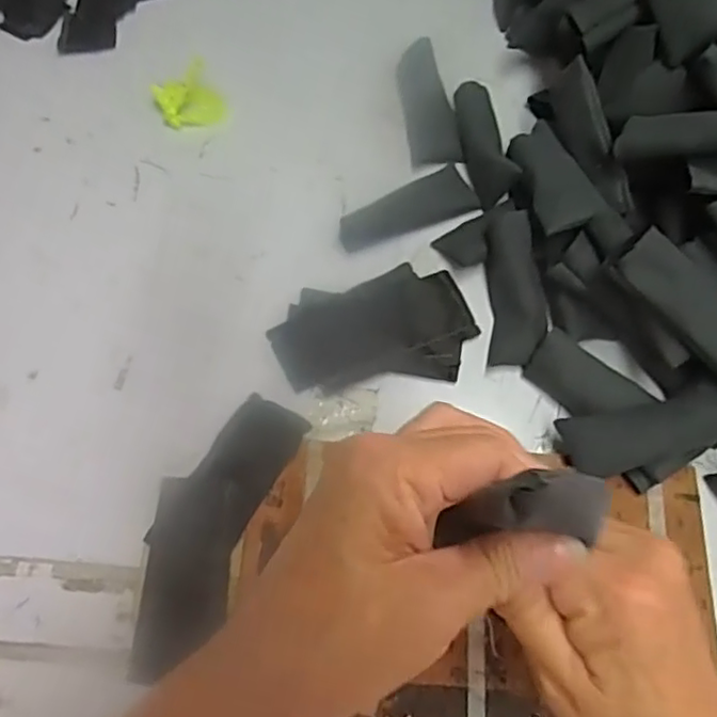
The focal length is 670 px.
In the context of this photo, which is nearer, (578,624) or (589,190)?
(578,624)

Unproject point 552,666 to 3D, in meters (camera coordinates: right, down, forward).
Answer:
(0.062, 0.099, 0.216)

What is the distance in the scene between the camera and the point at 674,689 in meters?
0.205

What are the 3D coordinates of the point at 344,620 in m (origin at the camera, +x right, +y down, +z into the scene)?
(-0.004, 0.068, 0.174)

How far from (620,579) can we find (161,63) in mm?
553

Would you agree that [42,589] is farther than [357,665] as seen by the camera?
Yes

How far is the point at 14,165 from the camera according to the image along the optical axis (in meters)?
0.540

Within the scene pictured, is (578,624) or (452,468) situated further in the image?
(578,624)

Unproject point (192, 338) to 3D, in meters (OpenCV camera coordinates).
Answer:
(-0.116, -0.014, 0.468)

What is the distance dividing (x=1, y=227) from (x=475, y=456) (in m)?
0.463

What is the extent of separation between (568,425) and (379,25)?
402 mm

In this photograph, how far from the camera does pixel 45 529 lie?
0.419 meters

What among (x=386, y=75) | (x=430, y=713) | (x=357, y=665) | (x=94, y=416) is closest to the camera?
(x=357, y=665)

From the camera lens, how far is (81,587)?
406 millimetres

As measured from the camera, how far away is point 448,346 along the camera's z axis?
1.508 ft

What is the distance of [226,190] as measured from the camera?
1.719 ft

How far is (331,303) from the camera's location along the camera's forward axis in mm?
475

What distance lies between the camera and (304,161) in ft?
1.747

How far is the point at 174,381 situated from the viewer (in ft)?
1.492

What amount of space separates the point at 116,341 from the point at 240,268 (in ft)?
0.334

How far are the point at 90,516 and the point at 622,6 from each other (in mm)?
480

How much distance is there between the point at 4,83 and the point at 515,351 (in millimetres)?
488

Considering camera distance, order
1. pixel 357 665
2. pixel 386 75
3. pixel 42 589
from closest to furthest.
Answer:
pixel 357 665
pixel 42 589
pixel 386 75
